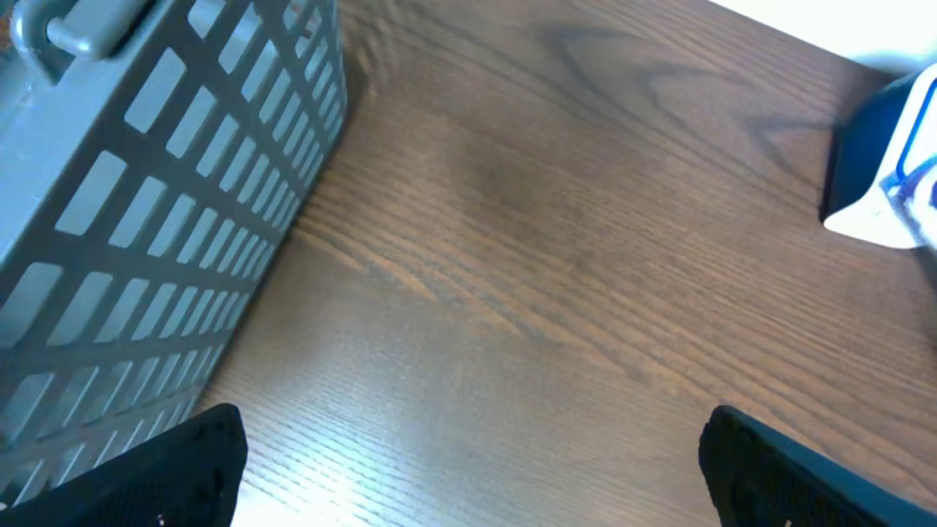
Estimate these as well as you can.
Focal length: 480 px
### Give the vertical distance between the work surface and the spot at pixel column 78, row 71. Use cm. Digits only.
25.6

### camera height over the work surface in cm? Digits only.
38.0

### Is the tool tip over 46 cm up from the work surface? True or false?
false

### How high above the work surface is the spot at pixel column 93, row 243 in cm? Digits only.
22.6

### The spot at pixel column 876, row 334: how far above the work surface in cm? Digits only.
0.0

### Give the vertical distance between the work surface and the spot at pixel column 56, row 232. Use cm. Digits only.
24.3

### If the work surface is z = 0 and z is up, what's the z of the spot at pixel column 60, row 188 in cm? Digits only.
25.1

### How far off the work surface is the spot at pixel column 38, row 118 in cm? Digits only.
25.6

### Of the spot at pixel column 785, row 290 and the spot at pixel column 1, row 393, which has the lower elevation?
spot at pixel column 785, row 290

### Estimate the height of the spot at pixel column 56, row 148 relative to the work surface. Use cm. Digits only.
25.5

